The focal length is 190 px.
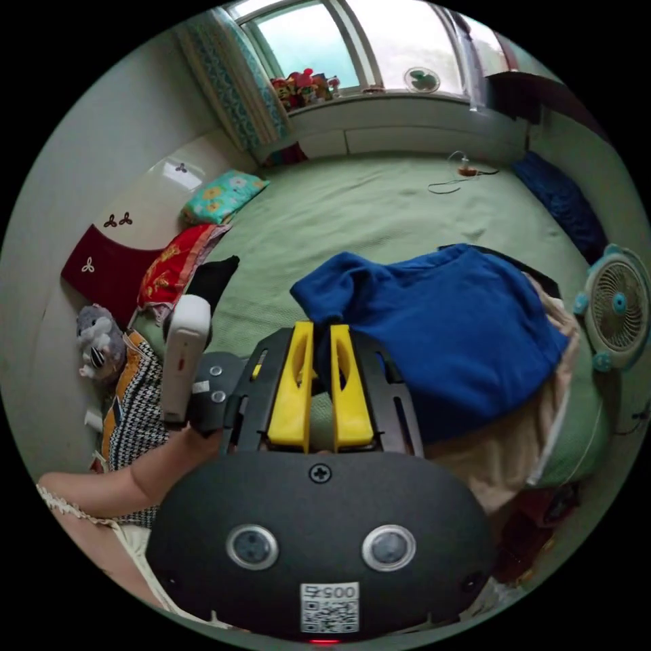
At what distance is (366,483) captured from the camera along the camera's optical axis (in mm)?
44

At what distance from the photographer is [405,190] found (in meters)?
0.77

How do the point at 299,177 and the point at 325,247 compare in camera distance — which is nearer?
the point at 325,247

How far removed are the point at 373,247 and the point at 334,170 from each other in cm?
107.4

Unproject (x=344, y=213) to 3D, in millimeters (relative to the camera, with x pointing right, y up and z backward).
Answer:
(74, 537, -769)

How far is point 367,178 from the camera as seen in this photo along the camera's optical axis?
0.94 m

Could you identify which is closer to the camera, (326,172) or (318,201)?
(318,201)

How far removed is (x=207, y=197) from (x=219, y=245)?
522 mm

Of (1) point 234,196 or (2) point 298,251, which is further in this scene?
(1) point 234,196

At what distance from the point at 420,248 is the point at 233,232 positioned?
42.71 inches

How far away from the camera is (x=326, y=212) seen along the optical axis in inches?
31.80

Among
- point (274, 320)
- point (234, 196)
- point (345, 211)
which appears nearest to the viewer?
point (274, 320)

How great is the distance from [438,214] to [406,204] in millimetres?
159

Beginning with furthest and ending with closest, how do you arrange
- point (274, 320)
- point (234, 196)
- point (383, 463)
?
point (234, 196) → point (274, 320) → point (383, 463)

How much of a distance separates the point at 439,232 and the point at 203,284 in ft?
3.41

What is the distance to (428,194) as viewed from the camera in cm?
71.1

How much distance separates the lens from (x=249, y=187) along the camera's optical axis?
1.21 metres

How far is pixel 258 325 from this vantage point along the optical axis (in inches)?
23.78

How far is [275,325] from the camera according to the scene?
57.9 centimetres

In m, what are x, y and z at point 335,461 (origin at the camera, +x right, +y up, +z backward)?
(0.002, -0.039, -0.049)

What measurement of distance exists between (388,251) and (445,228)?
10.36 inches

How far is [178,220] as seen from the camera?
109.2 centimetres

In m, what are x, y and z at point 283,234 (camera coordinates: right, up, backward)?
(-0.211, 0.454, -0.810)
